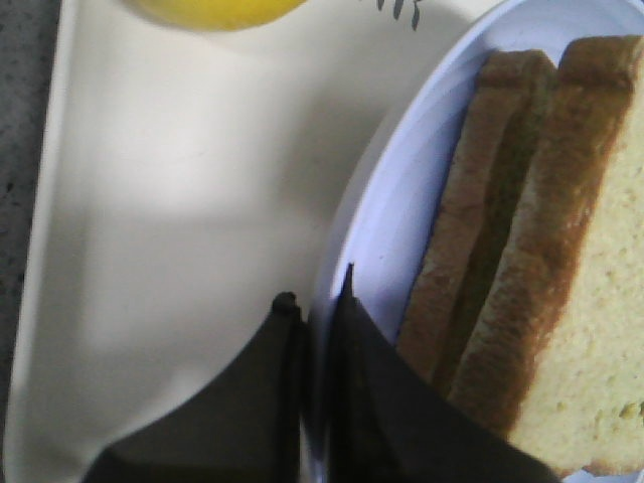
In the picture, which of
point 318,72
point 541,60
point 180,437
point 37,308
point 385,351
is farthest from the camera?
point 318,72

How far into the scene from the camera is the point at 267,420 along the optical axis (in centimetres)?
6.8

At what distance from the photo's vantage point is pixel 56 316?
0.427 feet

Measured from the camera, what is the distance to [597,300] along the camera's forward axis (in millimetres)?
135

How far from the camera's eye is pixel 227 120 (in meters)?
0.167

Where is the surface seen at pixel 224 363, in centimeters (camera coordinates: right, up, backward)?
(-3.2, -4.7, -16.1)

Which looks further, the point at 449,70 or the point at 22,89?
the point at 449,70

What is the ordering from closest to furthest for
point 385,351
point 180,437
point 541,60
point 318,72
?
point 180,437
point 385,351
point 541,60
point 318,72

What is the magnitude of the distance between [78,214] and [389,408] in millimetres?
103

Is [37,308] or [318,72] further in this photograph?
[318,72]

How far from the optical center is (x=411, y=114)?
0.385 feet

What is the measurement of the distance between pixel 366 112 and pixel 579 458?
14.5 centimetres

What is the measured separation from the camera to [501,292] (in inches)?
5.38

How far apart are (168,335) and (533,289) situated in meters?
0.105

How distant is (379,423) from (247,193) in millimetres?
114

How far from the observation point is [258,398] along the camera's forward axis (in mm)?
75

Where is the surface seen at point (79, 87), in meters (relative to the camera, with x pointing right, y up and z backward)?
(-0.067, 0.037, -0.138)

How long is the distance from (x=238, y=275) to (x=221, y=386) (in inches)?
3.51

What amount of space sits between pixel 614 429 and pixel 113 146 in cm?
17.6

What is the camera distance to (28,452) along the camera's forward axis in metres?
0.118

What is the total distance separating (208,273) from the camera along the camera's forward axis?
0.160 metres

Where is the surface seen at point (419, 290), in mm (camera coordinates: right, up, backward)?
(31, -23, -159)

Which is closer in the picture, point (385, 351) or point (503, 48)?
point (385, 351)
